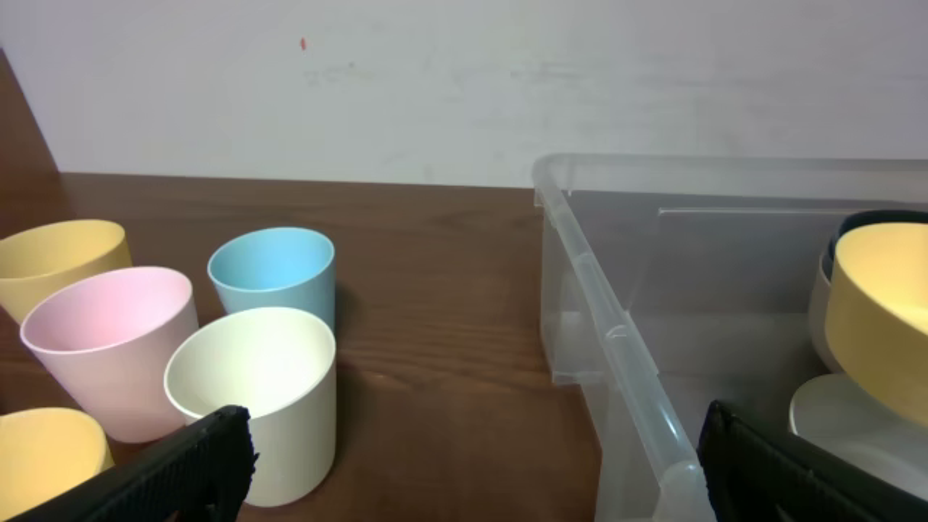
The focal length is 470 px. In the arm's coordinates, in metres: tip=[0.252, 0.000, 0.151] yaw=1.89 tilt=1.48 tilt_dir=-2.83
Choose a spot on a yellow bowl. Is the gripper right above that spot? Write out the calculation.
Yellow bowl: pixel (52, 440)
Going straight down, the gripper lands: below the picture
Error right in the picture ≈ -0.172 m
Error up in the picture ≈ 0.067 m
Picture right, in the arm's axes = (cos(yaw), sin(yaw)) = (cos(1.89), sin(1.89)) = (-0.314, 0.949)
Picture up, in the arm's axes = (-sin(yaw), cos(yaw)) = (-0.949, -0.314)
Move = error right × picture right + error up × picture up = -0.172 × (-0.314, 0.949) + 0.067 × (-0.949, -0.314) = (-0.010, -0.184) m
Target = tip + move = (0.252, 0.000) + (-0.010, -0.184) = (0.242, -0.184) m
Distance to move = √((-0.010)² + (-0.184)²) = 0.184 m
Lined up (within 0.02 m)? 0.184 ≥ 0.02, so no
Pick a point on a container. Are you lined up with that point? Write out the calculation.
Container: pixel (688, 237)
Going straight down, the gripper lands: below the picture
Error right in the picture ≈ 0.170 m
Error up in the picture ≈ 0.244 m
Picture right, in the arm's axes = (cos(yaw), sin(yaw)) = (cos(1.89), sin(1.89)) = (-0.314, 0.949)
Picture up, in the arm's axes = (-sin(yaw), cos(yaw)) = (-0.949, -0.314)
Move = error right × picture right + error up × picture up = 0.170 × (-0.314, 0.949) + 0.244 × (-0.949, -0.314) = (-0.285, 0.085) m
Target = tip + move = (0.252, 0.000) + (-0.285, 0.085) = (-0.033, 0.085) m
Distance to move = √((-0.285)² + 0.085²) = 0.297 m
Lined up (within 0.02 m)? 0.297 ≥ 0.02, so no
